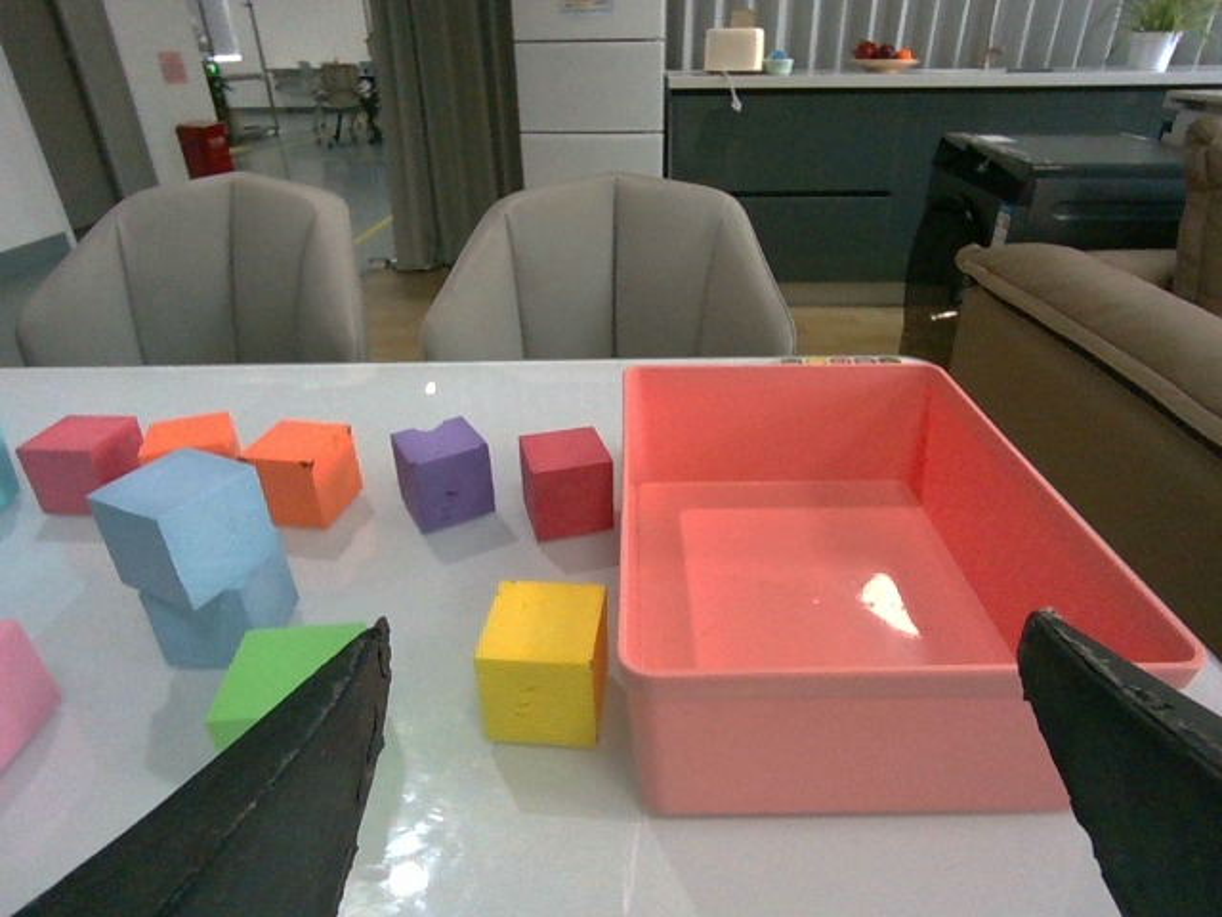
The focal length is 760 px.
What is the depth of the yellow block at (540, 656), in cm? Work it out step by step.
Actual size ≈ 8.6 cm
Edge pixels: (540, 581), (540, 744)
Size in pixels = 744 - 581 = 163 px
Distance from the camera = focal length × actual size / size in pixels = 760 × 8.6 / 163 = 40.1 cm
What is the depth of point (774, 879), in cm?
34.3
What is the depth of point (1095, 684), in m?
0.084
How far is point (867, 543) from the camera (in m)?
0.556
